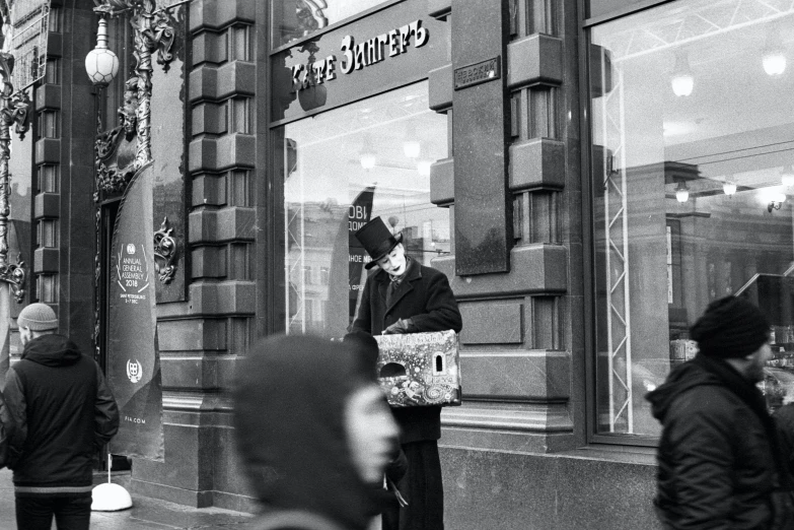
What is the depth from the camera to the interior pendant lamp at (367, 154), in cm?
974.2
